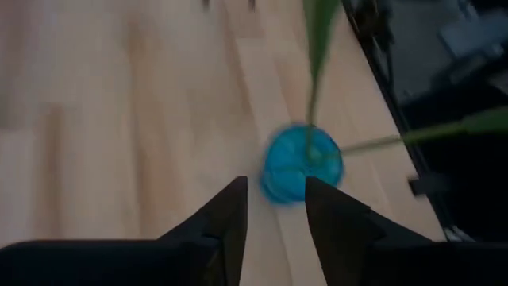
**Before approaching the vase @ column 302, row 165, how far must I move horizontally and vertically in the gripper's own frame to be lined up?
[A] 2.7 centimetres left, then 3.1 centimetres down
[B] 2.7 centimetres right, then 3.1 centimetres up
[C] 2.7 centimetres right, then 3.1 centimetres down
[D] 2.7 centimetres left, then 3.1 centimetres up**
[C]

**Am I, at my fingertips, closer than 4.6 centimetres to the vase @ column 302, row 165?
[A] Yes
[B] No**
[B]

